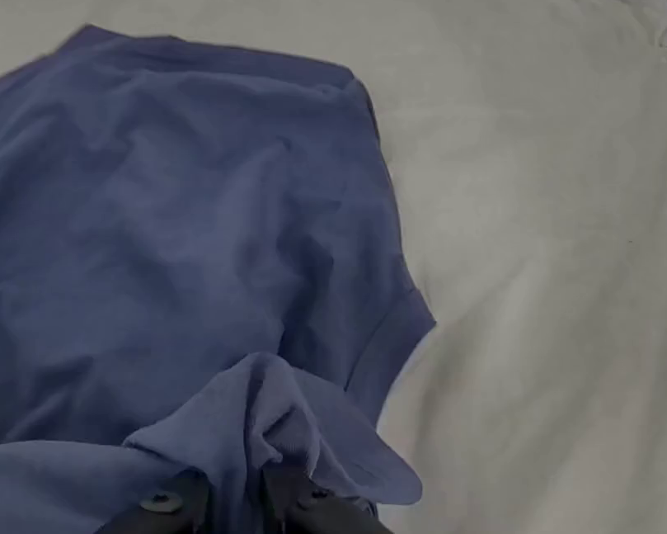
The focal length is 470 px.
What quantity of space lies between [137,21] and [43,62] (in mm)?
99

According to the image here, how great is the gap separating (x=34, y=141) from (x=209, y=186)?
0.112 meters

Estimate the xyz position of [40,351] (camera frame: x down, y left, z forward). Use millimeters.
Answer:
(37, 124, 172)

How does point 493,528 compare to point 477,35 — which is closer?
point 493,528

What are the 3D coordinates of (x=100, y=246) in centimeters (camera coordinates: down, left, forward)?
(-1.0, 10.9, 20.2)

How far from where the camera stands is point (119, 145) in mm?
230

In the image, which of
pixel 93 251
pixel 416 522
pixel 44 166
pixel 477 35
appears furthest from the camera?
pixel 477 35

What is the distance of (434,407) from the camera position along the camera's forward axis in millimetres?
196

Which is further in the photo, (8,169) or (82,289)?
(8,169)

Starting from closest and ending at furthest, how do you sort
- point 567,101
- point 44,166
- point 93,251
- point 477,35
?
point 93,251
point 44,166
point 567,101
point 477,35

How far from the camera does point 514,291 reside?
22.5 centimetres

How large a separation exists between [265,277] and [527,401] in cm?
13.1

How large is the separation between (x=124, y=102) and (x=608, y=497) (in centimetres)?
32.3

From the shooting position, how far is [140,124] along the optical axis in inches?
9.28

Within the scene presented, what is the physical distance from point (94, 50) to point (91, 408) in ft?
0.749

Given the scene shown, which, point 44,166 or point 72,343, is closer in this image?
point 72,343

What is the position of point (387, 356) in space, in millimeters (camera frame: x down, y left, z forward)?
(38, -23, 198)

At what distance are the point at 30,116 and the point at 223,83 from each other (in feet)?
0.393

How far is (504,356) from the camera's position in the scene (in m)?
0.209

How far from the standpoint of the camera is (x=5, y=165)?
21.2 centimetres

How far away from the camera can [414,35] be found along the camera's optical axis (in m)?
0.335

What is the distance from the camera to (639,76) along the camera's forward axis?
1.122ft

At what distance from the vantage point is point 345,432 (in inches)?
6.00
